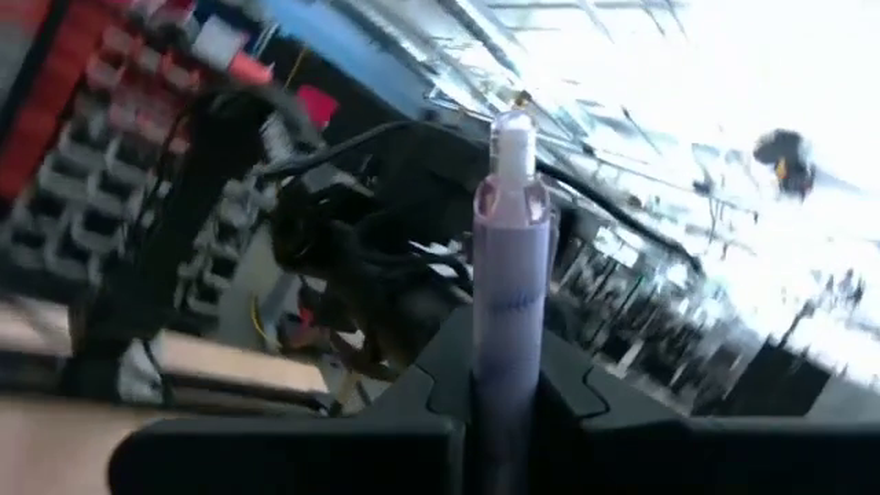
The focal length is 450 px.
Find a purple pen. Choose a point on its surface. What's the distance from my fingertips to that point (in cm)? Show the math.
Where the fingertips would meet: pixel (485, 326), depth ≈ 10.9 cm
Purple pen: pixel (512, 201), depth ≈ 6.6 cm
Forward = object depth - fingertip depth = 6.6 - 10.9 = -4.3 cm
Right of the fingertips ≈ 0.0 cm
Down from the fingertips ≈ -2.6 cm
Total distance = √(forward² + right² + down²) = √((-4.3)² + 0.0² + (-2.6)²) = 5.0 cm
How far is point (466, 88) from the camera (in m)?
4.837
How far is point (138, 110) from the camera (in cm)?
181.6
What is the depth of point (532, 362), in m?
0.071
